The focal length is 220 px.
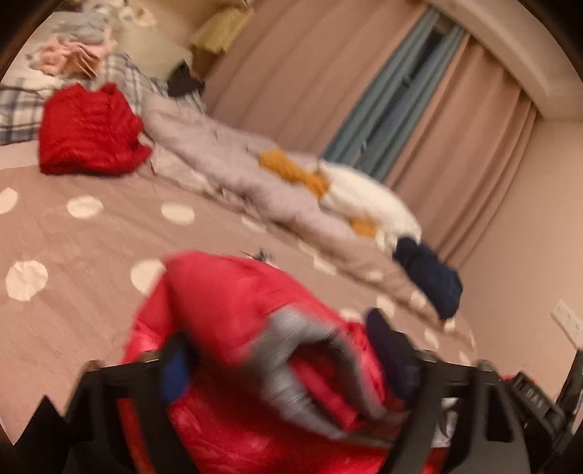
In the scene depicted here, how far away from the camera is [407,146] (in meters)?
1.042

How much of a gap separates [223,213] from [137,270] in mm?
255

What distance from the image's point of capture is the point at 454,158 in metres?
0.996

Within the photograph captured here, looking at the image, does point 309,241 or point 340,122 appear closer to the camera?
point 309,241

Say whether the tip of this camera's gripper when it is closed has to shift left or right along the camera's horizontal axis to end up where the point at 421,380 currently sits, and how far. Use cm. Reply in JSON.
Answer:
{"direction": "right", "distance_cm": 4.5}

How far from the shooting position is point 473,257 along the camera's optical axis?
114.0 centimetres

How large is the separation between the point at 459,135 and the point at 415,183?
18.02 inches

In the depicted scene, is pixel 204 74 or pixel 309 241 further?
pixel 204 74

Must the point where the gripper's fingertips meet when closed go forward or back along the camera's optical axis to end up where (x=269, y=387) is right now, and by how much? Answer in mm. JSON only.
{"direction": "back", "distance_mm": 63}

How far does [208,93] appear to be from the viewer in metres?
1.134

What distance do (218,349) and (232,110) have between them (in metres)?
1.461

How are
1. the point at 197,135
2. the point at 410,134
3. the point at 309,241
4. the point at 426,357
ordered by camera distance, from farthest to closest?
the point at 410,134 → the point at 197,135 → the point at 309,241 → the point at 426,357

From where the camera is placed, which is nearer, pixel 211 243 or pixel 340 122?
pixel 211 243

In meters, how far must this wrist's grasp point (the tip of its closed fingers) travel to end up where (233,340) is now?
0.062

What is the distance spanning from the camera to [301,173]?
0.688 m

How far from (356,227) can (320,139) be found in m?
0.747

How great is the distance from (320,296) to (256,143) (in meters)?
0.852

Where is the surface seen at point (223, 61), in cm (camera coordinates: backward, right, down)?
(-103.6, -43.1, -121.6)

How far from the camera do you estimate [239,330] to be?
7.3cm

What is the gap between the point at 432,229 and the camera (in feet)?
3.906

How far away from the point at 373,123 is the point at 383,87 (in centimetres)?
24.1

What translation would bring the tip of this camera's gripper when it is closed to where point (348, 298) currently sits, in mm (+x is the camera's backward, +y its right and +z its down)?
(-311, 119, 65)

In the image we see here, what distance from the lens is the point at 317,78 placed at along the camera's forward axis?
1032mm

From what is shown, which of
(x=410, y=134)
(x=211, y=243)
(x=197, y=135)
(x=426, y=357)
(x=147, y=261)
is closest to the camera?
(x=426, y=357)

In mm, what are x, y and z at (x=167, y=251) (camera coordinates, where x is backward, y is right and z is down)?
(-280, -170, 3)

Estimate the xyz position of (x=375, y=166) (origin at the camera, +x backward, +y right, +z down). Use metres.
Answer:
(-1.125, 0.471, -0.460)

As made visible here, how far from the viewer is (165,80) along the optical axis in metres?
0.743
